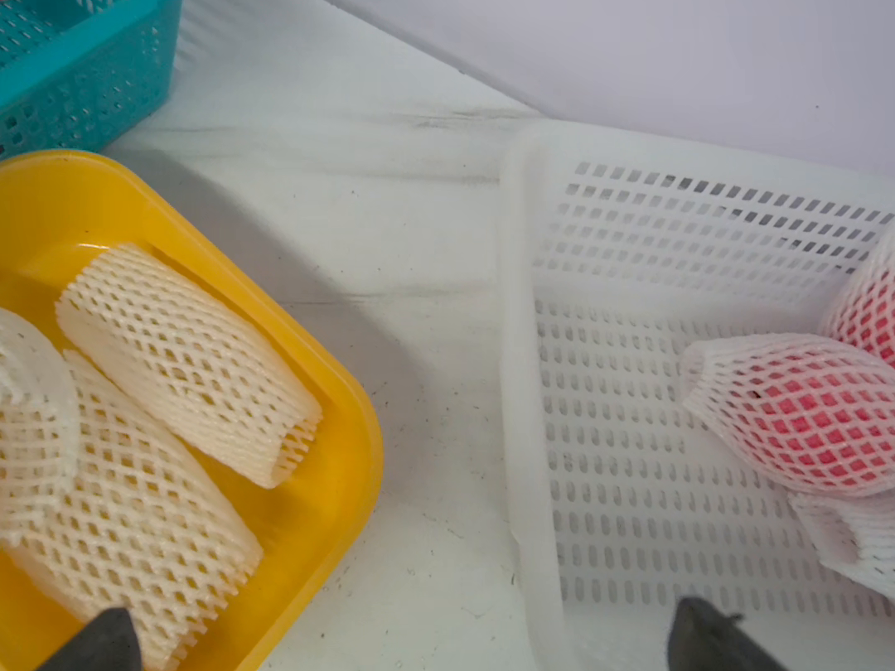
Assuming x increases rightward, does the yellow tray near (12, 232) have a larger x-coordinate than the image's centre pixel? no
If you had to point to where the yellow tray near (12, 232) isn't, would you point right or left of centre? right
